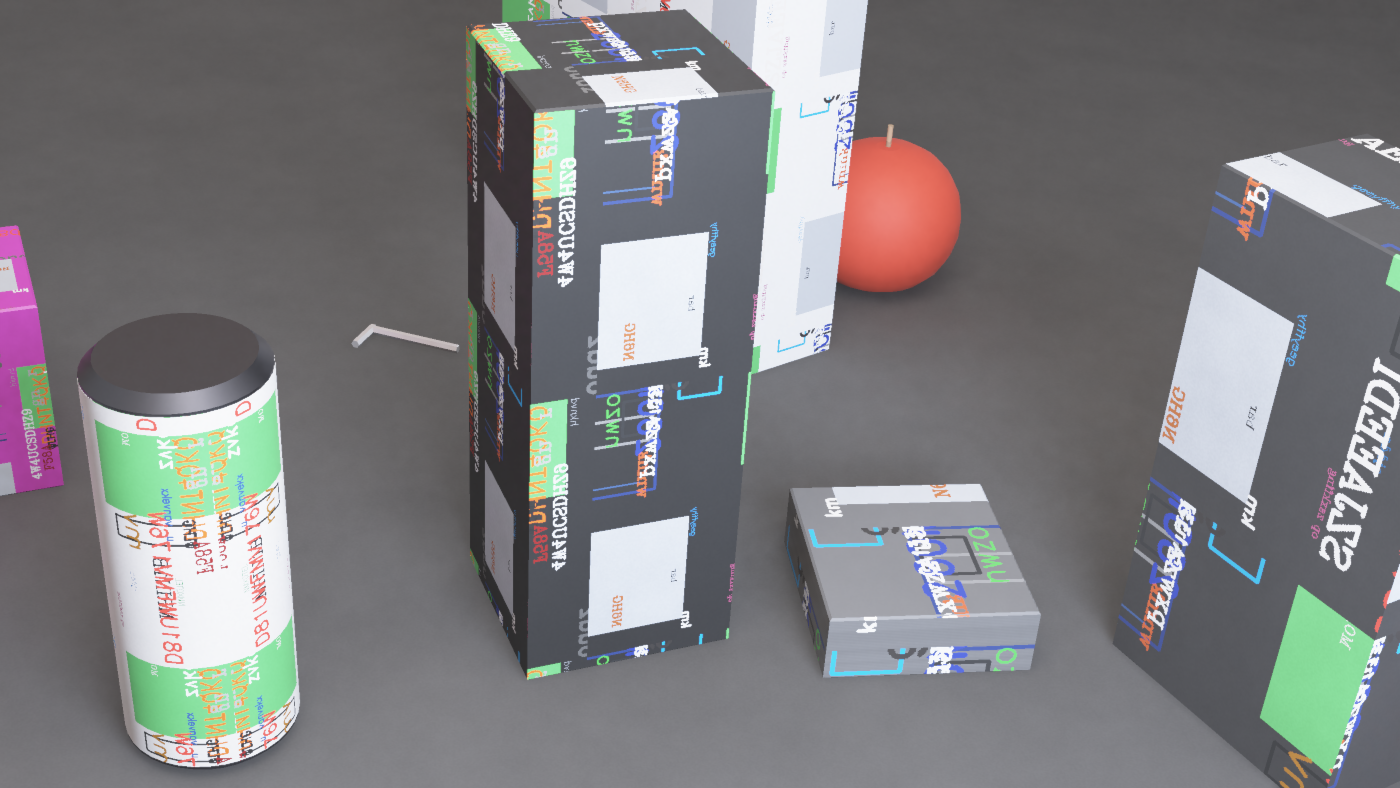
Q1. What depth does the camera see the hex key at (405, 338) at?
A1. Around 0.773 m.

Q2. Guess how far the can at (193, 535) is from the lens.
A2. Around 0.495 m.

Q3. Determine whether the box at (908, 581) is positioned at a distance of less than 0.99 m from the camera.
A3. Yes.

Q4. Which is at less depth: the spot at (438, 16) or the spot at (946, 593)?
A4. The spot at (946, 593).

Q5. Tell me the distance from the camera to the spot at (818, 248).
A5. Around 0.756 m.

Q6. Need to know the nearer one: the spot at (1317, 497) or the spot at (765, 448).
A6. The spot at (1317, 497).

Q7. Could you estimate how far the spot at (1389, 645) is from the camera?
A7. Around 0.523 m.

